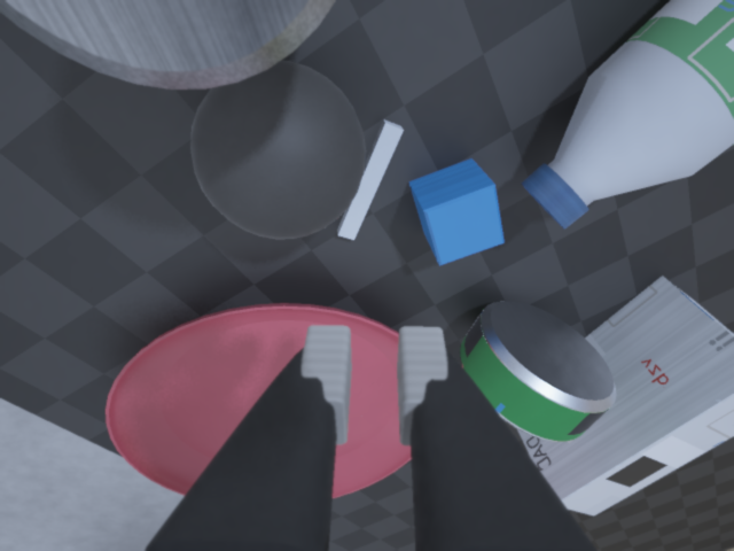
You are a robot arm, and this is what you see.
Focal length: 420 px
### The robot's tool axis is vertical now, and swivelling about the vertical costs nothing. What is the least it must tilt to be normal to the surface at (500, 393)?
55 deg

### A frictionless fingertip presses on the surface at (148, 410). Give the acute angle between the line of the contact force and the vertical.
24 deg

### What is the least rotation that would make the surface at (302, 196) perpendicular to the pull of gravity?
12 deg

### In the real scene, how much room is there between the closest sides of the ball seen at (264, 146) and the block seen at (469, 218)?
3 cm

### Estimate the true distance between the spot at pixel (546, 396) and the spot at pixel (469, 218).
10 cm

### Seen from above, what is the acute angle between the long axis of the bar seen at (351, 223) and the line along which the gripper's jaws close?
67 deg

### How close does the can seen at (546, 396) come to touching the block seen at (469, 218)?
5 cm

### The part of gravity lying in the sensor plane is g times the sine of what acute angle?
37 deg

